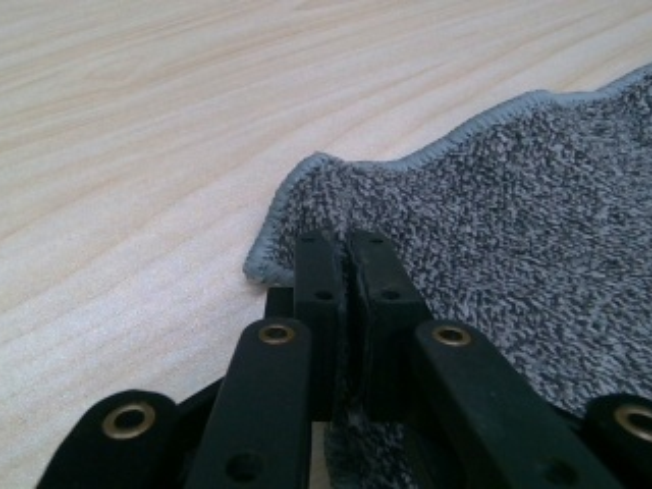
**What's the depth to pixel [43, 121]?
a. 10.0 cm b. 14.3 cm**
b.

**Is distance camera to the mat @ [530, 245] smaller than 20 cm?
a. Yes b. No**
a.

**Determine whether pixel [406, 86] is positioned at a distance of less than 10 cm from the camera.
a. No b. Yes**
a.

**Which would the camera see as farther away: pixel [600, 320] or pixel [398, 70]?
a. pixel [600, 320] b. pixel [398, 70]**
b.

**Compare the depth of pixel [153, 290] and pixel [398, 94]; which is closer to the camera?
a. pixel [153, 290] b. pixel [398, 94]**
a.

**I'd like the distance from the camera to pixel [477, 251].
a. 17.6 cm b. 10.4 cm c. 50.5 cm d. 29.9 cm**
b.

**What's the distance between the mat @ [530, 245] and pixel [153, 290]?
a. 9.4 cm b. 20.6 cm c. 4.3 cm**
a.

